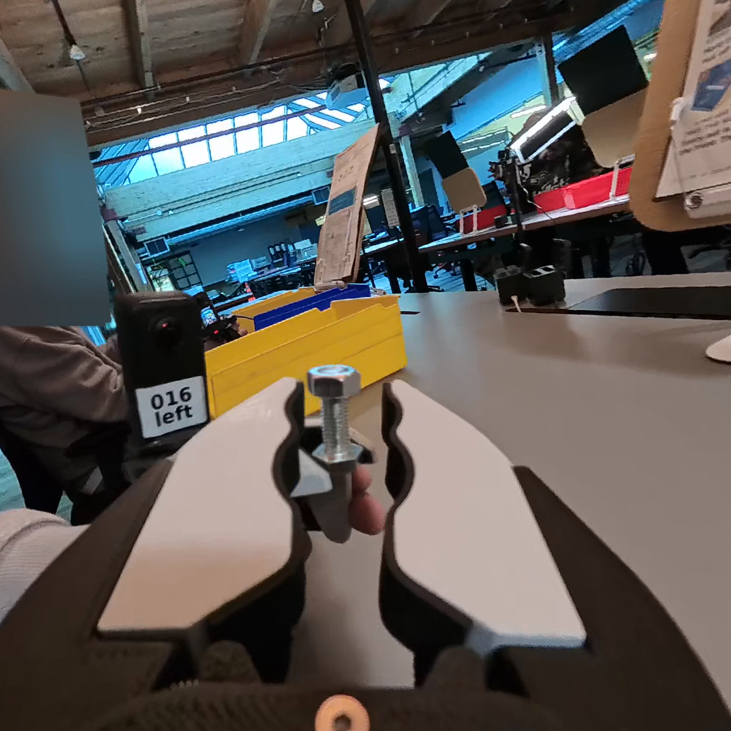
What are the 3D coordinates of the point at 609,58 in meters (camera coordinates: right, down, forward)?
(0.872, -1.083, 1.827)

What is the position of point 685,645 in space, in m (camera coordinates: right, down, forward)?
(0.044, 0.040, 0.062)

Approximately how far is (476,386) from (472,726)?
498 mm

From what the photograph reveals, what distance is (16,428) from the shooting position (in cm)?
97.1

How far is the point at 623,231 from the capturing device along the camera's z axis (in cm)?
208.4

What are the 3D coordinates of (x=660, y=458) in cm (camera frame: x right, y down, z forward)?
(19.7, 6.7, 31.2)

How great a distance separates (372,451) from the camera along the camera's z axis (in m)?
0.172

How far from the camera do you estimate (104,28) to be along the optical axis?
179.47 inches

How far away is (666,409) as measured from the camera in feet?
1.213

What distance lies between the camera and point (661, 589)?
0.215m

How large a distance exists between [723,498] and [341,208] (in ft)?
4.487

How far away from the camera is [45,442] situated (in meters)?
0.988

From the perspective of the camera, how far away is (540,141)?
2.285m

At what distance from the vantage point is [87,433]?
1.011 meters
